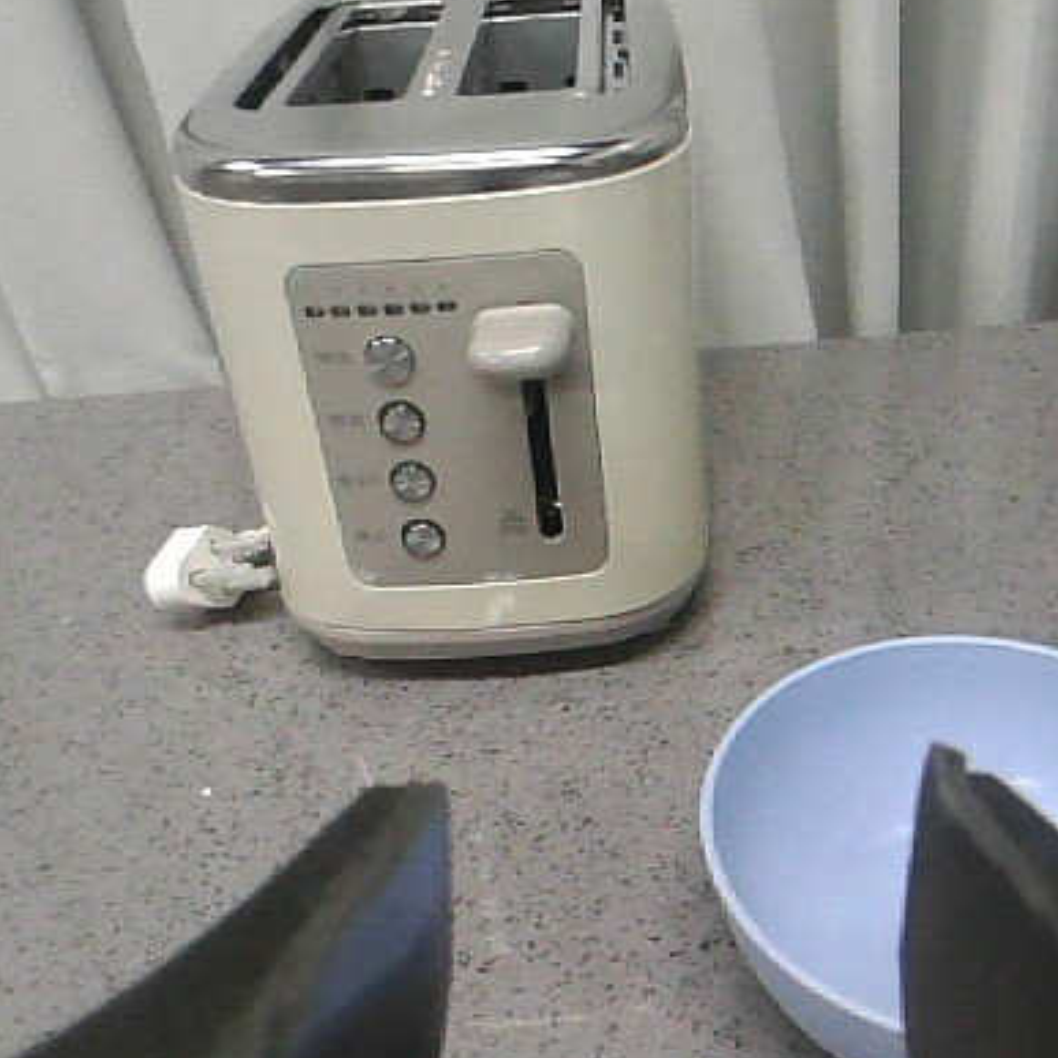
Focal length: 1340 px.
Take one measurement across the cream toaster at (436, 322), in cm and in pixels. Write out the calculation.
Actual size ≈ 14.0 cm
Endpoints: (218, 341), (689, 302)
Size in pixels = √((689 - 218)² + (341 - 302)²) = 473 px
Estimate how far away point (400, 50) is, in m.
0.498
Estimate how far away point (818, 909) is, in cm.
35.7
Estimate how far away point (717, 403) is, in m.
0.621
